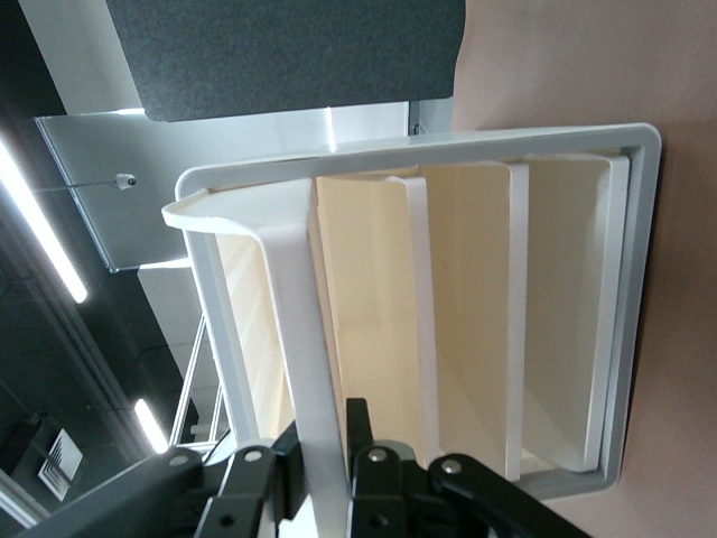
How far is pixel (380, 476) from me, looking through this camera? 10.8 centimetres.
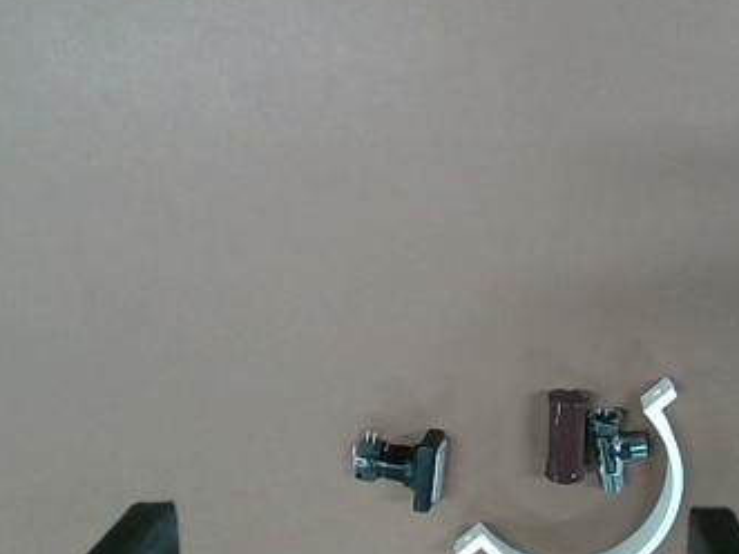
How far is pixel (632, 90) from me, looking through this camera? 56.6 centimetres.
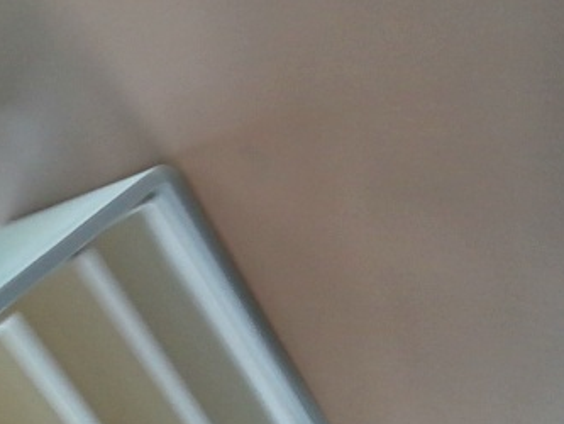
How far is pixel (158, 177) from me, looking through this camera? 45.1 centimetres.
